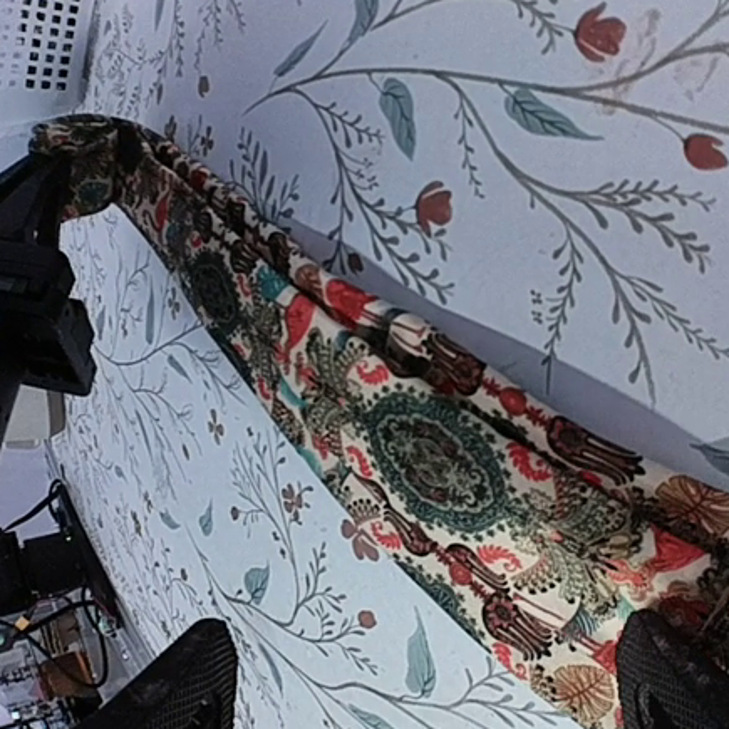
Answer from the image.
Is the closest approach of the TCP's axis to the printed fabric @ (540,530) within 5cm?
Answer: yes
